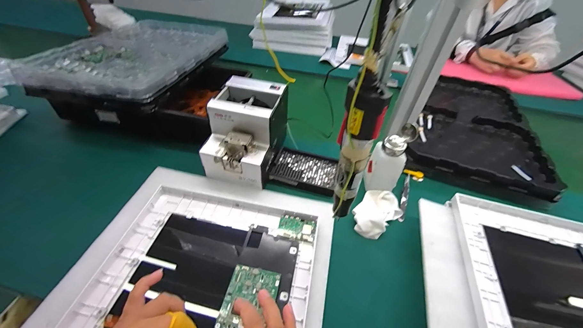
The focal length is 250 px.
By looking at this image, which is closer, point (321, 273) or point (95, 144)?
point (321, 273)

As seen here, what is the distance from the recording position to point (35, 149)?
694 millimetres

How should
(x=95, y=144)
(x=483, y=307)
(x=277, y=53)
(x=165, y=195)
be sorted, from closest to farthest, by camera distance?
(x=483, y=307)
(x=165, y=195)
(x=95, y=144)
(x=277, y=53)

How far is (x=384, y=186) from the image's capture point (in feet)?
1.633

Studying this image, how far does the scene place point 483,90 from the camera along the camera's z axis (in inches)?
32.55

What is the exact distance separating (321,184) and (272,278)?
212 mm

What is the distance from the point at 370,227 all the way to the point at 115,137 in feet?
2.282

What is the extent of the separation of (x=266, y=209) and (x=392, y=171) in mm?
249

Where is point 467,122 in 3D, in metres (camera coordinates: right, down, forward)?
(0.491, -0.115, 0.690)

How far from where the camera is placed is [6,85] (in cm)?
65.6

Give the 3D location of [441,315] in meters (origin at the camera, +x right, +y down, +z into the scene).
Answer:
(0.199, 0.201, 0.328)

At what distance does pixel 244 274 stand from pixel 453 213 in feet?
1.220

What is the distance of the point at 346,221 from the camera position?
46.8 cm

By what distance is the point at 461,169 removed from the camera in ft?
1.703

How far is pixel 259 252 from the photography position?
0.404 meters

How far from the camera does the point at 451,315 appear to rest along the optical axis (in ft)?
1.078

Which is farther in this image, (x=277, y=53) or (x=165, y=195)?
(x=277, y=53)

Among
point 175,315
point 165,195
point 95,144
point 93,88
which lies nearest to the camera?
point 175,315

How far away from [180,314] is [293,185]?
0.292 m

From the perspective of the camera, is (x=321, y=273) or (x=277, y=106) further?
(x=277, y=106)

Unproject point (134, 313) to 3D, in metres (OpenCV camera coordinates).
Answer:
(-0.180, 0.172, 0.285)

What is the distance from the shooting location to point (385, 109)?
0.242 meters

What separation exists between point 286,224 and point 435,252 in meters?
0.242
